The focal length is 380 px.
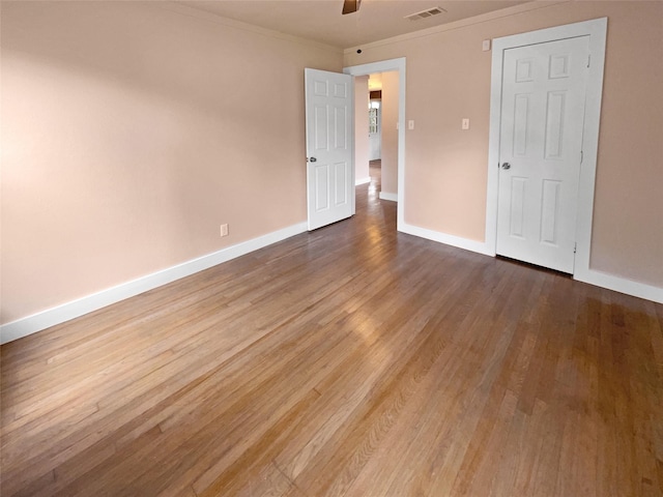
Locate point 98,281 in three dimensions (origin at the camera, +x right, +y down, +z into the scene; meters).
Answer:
(-1.92, 0.27, 3.17)

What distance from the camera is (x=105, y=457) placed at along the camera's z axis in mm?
1735

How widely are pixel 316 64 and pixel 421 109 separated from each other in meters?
1.47

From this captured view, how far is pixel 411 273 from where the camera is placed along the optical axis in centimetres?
374

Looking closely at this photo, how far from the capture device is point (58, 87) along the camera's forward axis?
274cm

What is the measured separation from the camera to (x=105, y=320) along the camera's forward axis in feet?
9.78

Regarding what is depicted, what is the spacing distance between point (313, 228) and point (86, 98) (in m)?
2.94

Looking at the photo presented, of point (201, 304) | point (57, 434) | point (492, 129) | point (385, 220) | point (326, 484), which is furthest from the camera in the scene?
point (385, 220)

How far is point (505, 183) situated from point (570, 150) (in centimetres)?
67

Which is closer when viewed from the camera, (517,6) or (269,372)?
(269,372)

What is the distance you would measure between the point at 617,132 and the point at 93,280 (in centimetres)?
439

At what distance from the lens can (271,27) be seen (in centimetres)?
411

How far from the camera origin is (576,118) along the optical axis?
10.8 feet

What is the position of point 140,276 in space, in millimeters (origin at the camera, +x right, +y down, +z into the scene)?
(-1716, 256, 3451)

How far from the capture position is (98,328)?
113 inches

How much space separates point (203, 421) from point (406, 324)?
1.51 m

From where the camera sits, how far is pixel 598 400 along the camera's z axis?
2006 mm

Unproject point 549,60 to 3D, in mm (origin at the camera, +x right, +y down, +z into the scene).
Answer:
(1918, -1654, 3381)

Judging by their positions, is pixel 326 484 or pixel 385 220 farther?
pixel 385 220

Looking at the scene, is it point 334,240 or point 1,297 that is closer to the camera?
point 1,297

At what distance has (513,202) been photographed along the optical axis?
12.8 ft

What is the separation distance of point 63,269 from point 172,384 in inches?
58.9

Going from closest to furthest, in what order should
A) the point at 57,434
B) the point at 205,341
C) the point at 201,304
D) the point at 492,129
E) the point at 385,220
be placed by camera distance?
the point at 57,434, the point at 205,341, the point at 201,304, the point at 492,129, the point at 385,220
